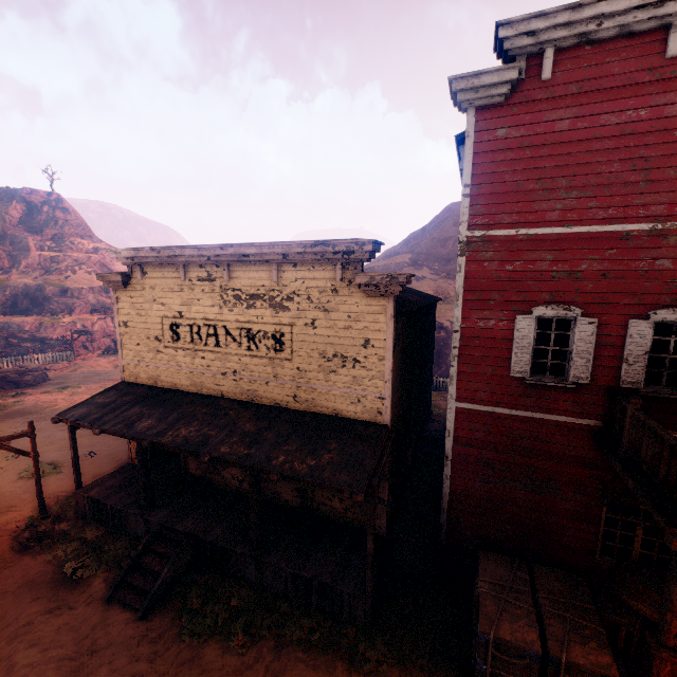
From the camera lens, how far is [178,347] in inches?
443

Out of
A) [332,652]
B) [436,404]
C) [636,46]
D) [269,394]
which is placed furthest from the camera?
[436,404]

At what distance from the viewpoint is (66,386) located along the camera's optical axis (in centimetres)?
2492

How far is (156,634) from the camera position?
25.2 ft

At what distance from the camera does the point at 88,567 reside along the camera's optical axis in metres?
9.41

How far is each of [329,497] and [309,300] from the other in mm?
5729

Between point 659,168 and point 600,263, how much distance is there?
73.2 inches

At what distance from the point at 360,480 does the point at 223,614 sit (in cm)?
487

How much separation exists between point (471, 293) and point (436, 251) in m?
45.6

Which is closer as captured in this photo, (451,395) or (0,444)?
(451,395)

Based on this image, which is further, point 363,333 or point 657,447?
point 363,333

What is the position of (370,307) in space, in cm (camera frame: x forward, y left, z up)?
(858, -82, 79)

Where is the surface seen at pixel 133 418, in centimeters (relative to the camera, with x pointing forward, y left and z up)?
(1002, 606, -236)

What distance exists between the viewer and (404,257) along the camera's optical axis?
50.8 m

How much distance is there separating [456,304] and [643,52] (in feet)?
17.9

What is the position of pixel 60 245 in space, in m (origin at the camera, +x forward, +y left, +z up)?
(47.59, 39.04, 13.01)

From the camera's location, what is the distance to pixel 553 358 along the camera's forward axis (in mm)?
10758

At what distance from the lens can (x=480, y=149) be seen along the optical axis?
727 cm

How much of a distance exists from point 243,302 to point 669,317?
980 cm

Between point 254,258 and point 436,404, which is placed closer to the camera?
point 254,258

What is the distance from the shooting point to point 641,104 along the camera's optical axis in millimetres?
6211

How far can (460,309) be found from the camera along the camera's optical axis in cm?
786

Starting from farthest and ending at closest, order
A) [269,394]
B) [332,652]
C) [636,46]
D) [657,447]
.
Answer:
1. [269,394]
2. [332,652]
3. [636,46]
4. [657,447]
